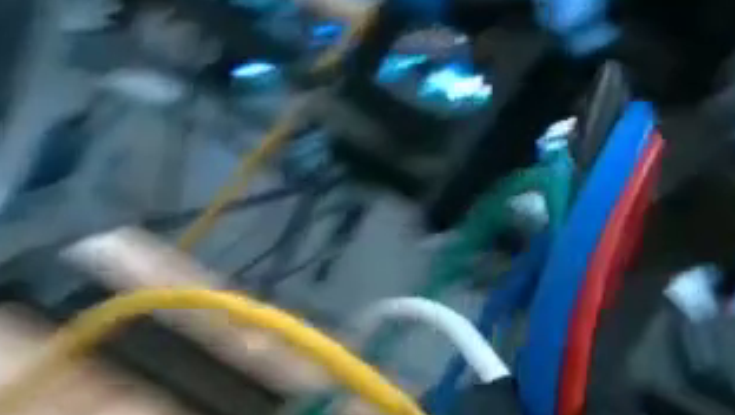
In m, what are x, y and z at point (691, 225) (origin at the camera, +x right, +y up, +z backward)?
(0.102, -0.005, -0.230)

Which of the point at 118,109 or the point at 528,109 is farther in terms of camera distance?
the point at 118,109

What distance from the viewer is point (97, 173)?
1706mm

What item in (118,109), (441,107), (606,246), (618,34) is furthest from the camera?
(118,109)

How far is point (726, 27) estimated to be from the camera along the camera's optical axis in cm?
23.9

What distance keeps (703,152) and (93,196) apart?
1.637m

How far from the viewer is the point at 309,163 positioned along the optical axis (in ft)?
3.226

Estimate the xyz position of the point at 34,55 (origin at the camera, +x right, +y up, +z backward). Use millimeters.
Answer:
(-595, 270, -1518)

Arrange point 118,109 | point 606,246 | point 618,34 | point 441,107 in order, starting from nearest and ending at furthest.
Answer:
1. point 606,246
2. point 618,34
3. point 441,107
4. point 118,109

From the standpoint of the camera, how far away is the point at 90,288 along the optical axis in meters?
0.595

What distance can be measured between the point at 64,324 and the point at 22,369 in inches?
1.96

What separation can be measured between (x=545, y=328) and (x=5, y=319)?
53.4cm

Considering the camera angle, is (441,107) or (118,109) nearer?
(441,107)

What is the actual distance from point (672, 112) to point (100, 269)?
19.58 inches

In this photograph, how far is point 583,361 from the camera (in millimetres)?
90

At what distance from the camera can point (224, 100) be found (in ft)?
11.022

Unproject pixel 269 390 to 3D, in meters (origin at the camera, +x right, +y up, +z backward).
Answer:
(-0.071, -0.136, -0.570)

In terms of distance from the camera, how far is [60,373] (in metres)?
0.522

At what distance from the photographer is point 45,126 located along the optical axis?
5.103 ft

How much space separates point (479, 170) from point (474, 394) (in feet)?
0.598

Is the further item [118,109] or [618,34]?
[118,109]

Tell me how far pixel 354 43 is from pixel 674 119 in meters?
0.732

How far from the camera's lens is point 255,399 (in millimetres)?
558
